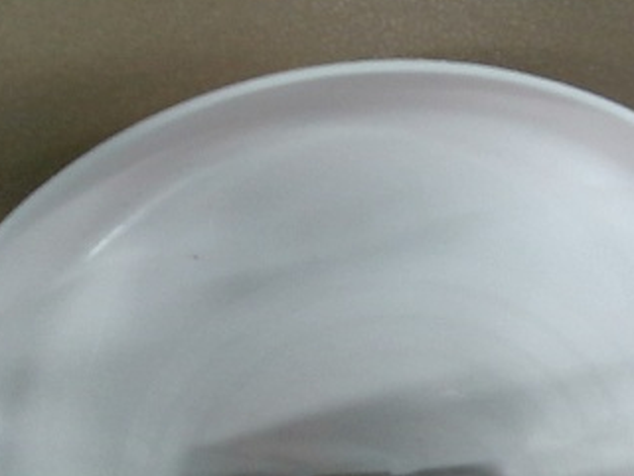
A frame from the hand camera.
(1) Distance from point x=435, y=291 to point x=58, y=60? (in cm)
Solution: 7.7cm
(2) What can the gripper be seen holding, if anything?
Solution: Nothing that can be seen
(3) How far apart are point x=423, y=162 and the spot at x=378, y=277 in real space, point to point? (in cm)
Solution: 2.3cm
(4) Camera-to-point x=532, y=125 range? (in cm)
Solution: 12.8cm
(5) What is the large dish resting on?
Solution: The dish is on a brown surface.
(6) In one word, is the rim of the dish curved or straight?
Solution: Curved
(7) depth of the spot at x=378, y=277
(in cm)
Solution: 14.1cm
